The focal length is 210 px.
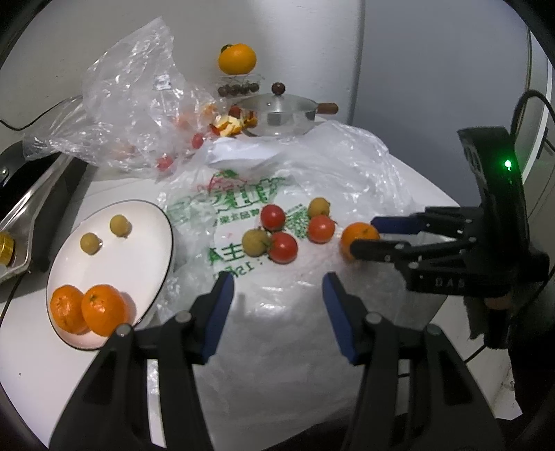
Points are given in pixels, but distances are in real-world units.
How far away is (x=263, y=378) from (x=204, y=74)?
67.5cm

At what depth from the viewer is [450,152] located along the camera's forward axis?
0.354 metres

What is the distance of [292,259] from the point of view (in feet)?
0.630

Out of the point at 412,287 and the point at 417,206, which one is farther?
the point at 417,206

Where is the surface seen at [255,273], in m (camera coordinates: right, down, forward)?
(-0.018, 0.045, 0.190)

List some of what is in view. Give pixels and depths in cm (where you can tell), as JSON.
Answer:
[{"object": "orange", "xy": [237, 58], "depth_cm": 38.6}, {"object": "steel lidded pot", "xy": [278, 111], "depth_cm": 34.7}, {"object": "printed plastic bag", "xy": [278, 330], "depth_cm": 15.2}, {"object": "stove", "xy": [31, 194]}, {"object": "white plate", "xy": [138, 257], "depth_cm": 18.6}, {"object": "crumpled clear bag", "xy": [138, 104]}]

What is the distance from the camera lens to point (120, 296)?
130 mm

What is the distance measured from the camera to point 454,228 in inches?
5.71

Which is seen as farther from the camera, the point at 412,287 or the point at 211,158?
the point at 211,158

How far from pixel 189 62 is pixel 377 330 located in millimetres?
670

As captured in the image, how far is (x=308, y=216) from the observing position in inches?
9.51

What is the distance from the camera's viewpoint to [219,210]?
0.812 ft

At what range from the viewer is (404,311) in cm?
15.9

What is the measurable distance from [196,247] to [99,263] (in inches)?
4.87

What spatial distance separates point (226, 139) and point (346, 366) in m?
0.261

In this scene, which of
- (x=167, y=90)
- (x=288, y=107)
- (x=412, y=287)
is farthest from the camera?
(x=288, y=107)

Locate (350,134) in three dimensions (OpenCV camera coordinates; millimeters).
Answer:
(93, -112, 238)

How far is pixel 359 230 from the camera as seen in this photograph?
0.181 m
